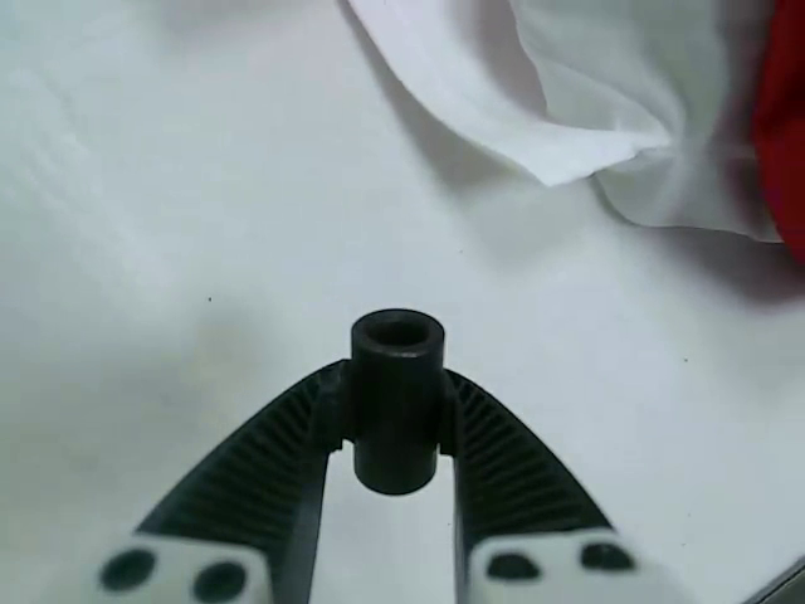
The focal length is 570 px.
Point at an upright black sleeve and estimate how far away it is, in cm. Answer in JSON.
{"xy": [396, 379], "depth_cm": 12.0}
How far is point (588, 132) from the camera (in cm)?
17.8
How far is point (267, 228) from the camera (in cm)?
18.9
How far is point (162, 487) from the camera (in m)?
0.189
